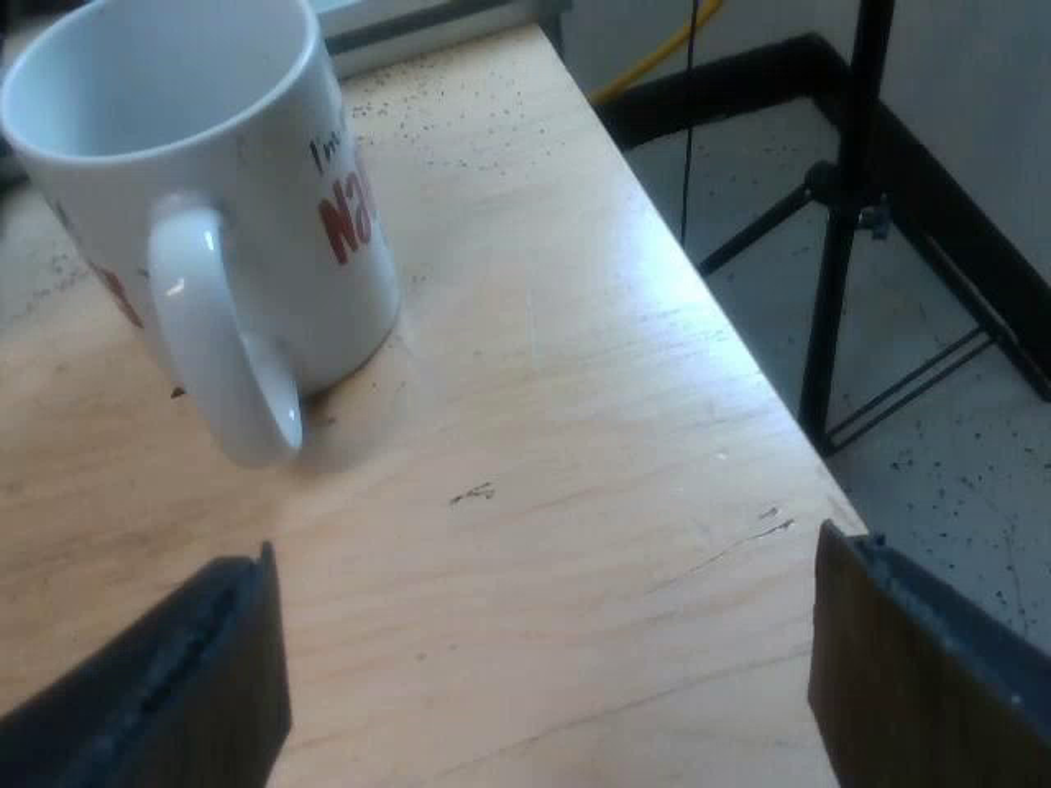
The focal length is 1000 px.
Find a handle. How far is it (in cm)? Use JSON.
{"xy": [232, 370], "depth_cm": 22.6}
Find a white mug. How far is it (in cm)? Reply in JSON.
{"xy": [257, 217], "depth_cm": 24.5}
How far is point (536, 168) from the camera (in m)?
0.349
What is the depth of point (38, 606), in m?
0.265
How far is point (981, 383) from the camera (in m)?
1.142
